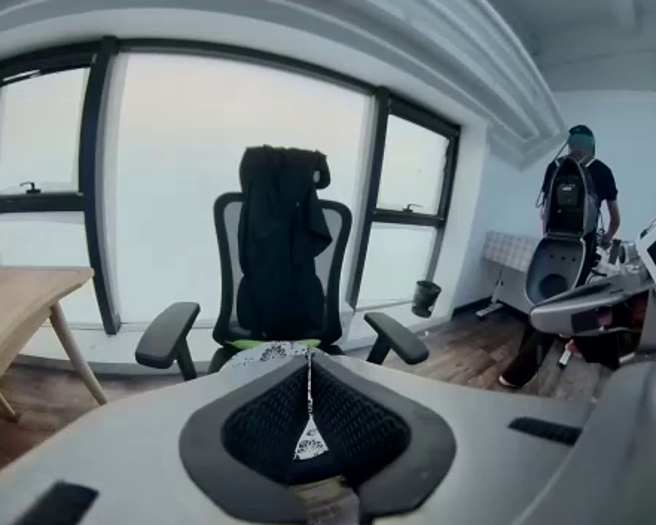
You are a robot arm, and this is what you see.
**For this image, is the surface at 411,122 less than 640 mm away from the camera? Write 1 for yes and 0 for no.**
0

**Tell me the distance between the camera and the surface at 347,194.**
1471 mm.

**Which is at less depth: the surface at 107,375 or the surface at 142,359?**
The surface at 142,359.

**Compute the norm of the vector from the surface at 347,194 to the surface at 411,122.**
764 mm.

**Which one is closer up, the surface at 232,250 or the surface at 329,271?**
The surface at 232,250.

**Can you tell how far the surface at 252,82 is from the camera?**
966 mm.

